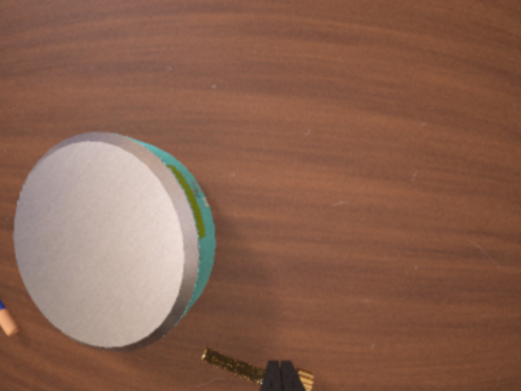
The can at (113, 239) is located 8 cm from the end effector's fingertips.
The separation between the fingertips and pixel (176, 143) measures 10 cm.
